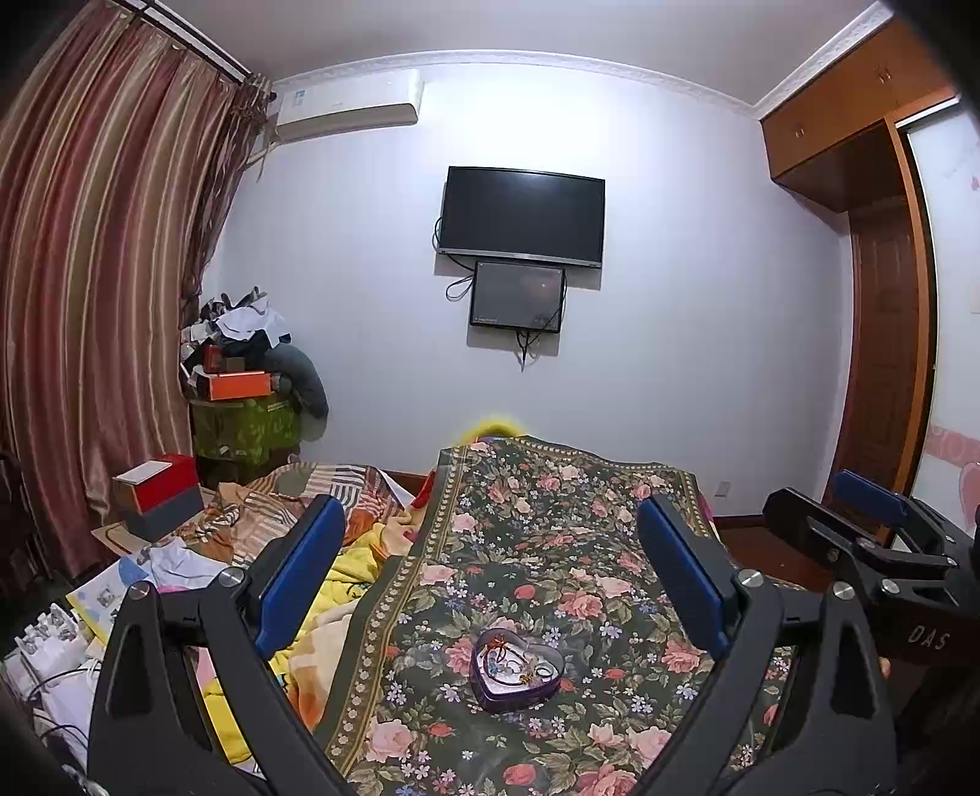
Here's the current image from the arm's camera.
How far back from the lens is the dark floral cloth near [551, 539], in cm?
71.4 cm from the camera.

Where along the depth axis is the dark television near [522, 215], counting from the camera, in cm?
Its depth is about 153.6 cm.

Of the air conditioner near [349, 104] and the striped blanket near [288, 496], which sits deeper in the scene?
The air conditioner is further away.

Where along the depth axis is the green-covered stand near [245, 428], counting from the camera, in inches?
About 52.4 in from the camera.

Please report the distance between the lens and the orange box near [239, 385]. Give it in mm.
Close to 1292 mm.

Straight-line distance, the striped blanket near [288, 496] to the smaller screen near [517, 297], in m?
The distance is about 1.185 m.

